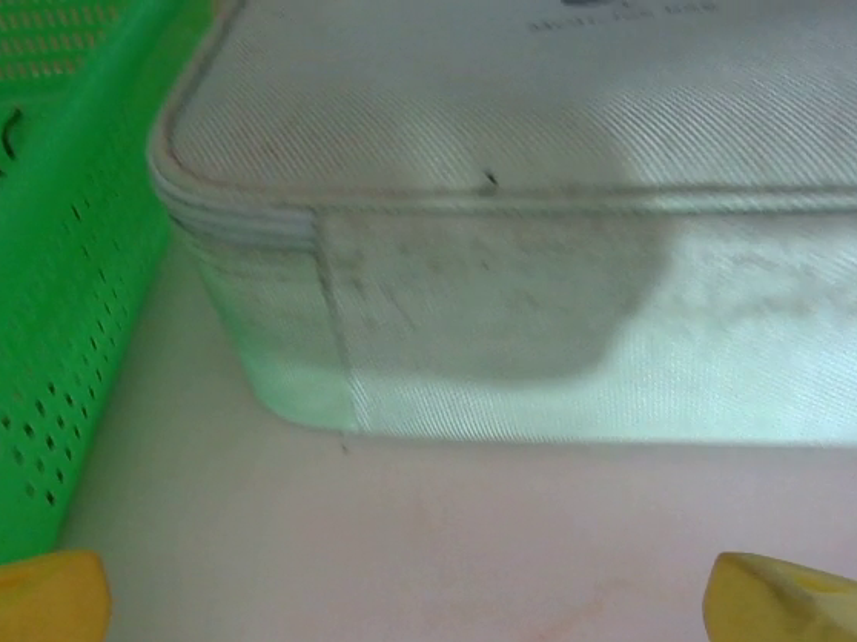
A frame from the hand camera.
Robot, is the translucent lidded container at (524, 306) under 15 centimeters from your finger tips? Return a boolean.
True
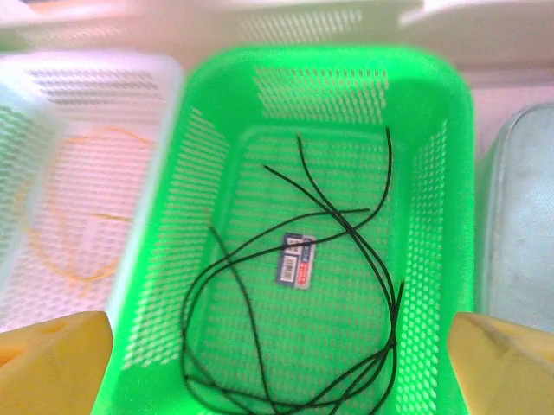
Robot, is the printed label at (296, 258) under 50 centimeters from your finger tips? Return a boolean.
True
